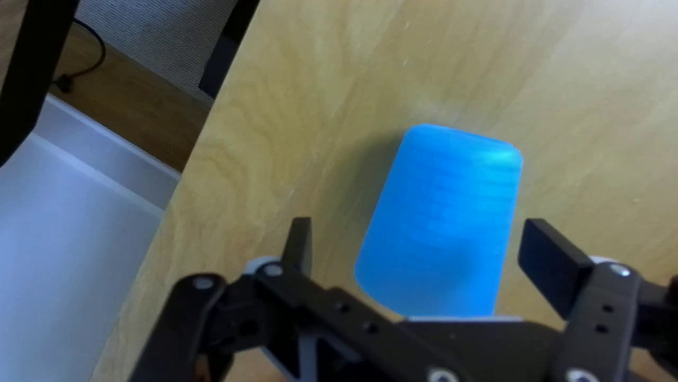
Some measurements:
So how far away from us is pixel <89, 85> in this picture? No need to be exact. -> 106 centimeters
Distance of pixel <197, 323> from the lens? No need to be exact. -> 9 centimeters
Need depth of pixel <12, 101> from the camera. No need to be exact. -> 34 centimeters
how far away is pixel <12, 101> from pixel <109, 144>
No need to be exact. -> 82 centimeters
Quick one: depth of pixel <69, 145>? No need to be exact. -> 99 centimeters
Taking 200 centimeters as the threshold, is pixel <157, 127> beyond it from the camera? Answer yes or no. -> no
